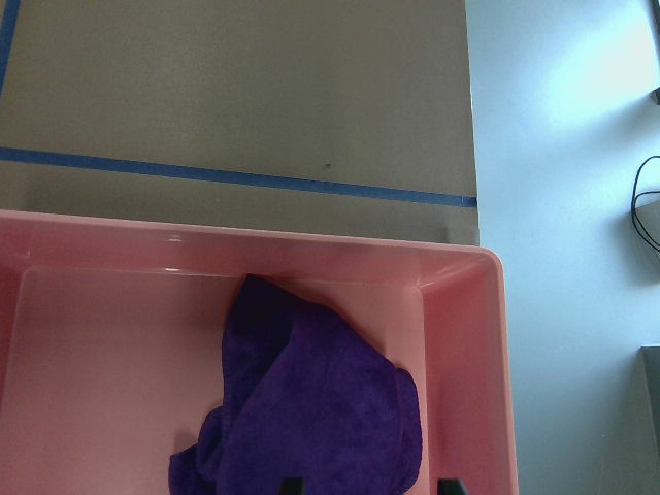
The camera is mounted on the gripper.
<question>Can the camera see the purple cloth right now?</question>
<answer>Yes</answer>
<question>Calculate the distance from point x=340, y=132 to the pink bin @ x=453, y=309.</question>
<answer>Around 0.183 m</answer>
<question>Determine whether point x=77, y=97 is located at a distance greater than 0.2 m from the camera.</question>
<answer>Yes</answer>
